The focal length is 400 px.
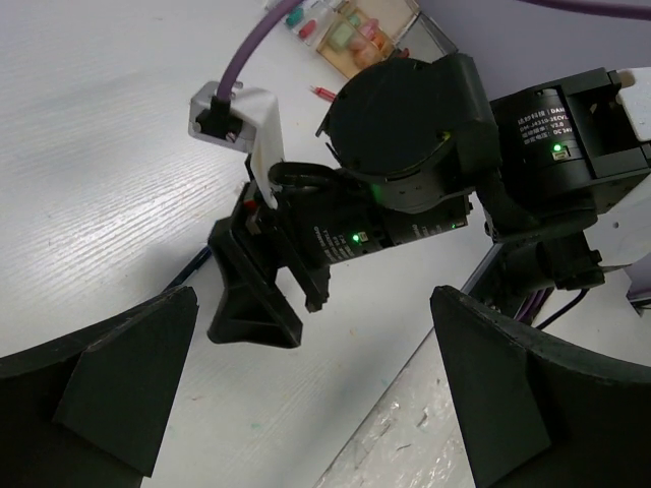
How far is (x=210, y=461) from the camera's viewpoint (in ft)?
0.992

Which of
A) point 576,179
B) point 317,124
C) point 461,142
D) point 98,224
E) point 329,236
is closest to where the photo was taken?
point 461,142

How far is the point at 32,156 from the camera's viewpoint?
0.309 metres

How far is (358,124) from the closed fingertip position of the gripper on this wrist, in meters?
0.076

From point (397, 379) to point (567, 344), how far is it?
0.343m

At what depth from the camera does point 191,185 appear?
0.370m

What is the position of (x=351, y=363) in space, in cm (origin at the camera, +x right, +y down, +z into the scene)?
(2.3, 11.2, 39.3)

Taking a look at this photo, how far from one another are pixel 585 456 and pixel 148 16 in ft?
1.618

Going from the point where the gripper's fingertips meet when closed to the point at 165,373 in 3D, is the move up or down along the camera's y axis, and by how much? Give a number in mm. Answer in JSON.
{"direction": "down", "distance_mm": 22}

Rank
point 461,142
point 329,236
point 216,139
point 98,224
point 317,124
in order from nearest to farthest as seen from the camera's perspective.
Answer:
1. point 461,142
2. point 216,139
3. point 329,236
4. point 98,224
5. point 317,124

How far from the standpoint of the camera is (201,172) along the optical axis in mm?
379

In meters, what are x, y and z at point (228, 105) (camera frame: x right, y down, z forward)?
(-0.052, -0.076, 0.207)

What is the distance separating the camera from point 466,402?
0.379 feet

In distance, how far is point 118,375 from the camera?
0.097 metres

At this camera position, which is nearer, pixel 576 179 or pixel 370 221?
pixel 576 179

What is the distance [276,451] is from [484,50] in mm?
719

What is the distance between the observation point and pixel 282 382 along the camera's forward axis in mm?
351

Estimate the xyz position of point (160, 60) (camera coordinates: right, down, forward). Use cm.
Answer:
(-16.9, -19.0, 39.6)

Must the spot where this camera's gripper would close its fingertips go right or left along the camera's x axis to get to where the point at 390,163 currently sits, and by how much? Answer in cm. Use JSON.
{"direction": "right", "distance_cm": 3.1}

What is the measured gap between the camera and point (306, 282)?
0.845 feet

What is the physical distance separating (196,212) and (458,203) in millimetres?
239

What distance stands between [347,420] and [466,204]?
24.1 centimetres

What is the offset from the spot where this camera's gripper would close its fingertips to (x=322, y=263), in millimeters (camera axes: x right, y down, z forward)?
(2, -7, 112)

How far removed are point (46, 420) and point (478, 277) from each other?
1.715ft

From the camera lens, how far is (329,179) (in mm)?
242

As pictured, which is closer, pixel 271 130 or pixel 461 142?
pixel 461 142

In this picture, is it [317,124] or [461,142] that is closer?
[461,142]
